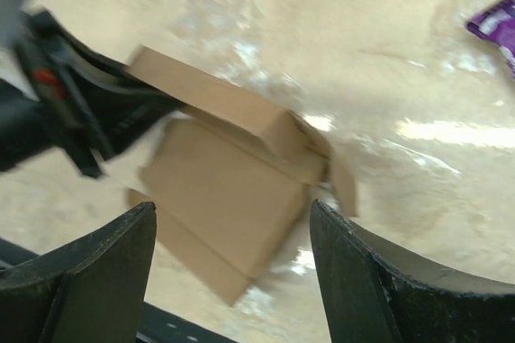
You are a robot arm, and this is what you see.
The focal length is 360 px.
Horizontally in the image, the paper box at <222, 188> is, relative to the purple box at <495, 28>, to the left.
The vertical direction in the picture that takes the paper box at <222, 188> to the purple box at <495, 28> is up.
